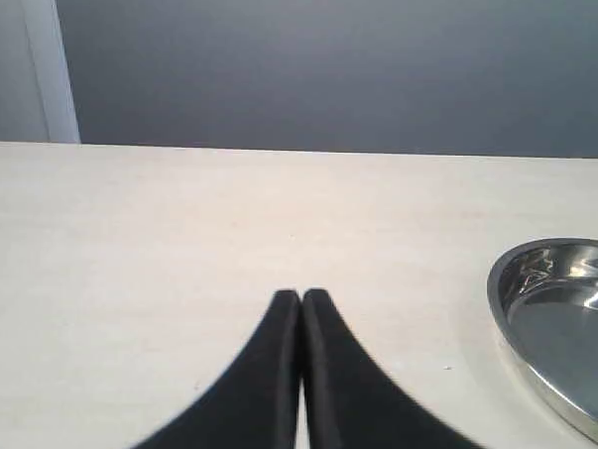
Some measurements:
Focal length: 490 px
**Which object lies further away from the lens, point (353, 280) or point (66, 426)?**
It would be point (353, 280).

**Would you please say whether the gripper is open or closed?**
Closed, or very nearly so

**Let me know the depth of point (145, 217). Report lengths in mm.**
541 millimetres from the camera.

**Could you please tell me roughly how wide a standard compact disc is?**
A standard compact disc is about 12 centimetres across.

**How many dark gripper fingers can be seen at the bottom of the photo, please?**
There are two dark gripper fingers.

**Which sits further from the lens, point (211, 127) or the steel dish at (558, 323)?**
Point (211, 127).

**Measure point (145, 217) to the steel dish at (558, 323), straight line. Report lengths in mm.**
My estimate is 417 millimetres.

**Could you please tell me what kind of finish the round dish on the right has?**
Smooth, shiny and reflective

